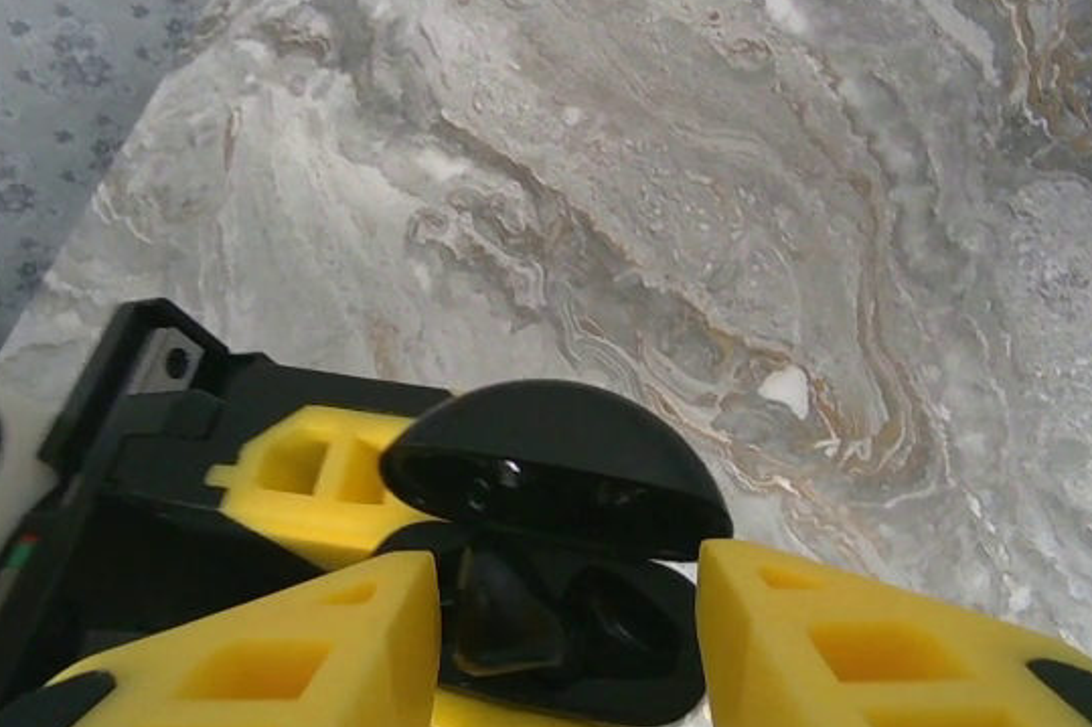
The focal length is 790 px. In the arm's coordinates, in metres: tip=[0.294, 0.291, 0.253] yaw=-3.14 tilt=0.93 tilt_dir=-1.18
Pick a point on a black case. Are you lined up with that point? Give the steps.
Black case: at (556, 474)
Spot straight below the gripper: (613, 584)
Offset right in the image ≈ -0.002 m
Offset up in the image ≈ 0.013 m
Image right, in the arm's axes = (cos(yaw), sin(yaw)) = (cos(-3.14), sin(-3.14)) = (-1.000, -0.002)
Image up, in the arm's axes = (-sin(yaw), cos(yaw)) = (0.002, -1.000)
Move = offset right · image right + offset up · image up = -0.002 · (-1.000, -0.002) + 0.013 · (0.002, -1.000) = (0.002, -0.013) m
Target = tip + move = (0.294, 0.291) + (0.002, -0.013) = (0.296, 0.278) m
Distance to move = √(0.002² + (-0.013)²) = 0.013 m
Lined up (within 0.02 m)? 0.013 < 0.02, so yes
